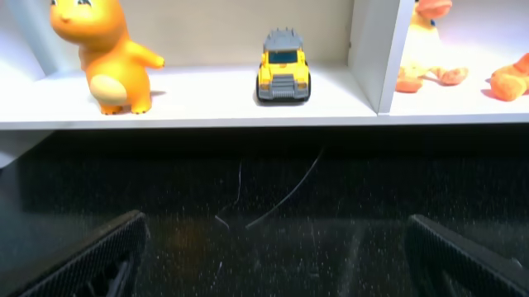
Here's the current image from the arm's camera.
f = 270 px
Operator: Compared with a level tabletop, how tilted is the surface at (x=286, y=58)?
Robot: Around 43 deg.
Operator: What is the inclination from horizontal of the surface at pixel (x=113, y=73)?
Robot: Around 68 deg.
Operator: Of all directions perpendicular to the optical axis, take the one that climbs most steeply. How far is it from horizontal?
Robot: Around 55 deg.
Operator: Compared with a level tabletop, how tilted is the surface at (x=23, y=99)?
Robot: Around 0 deg.
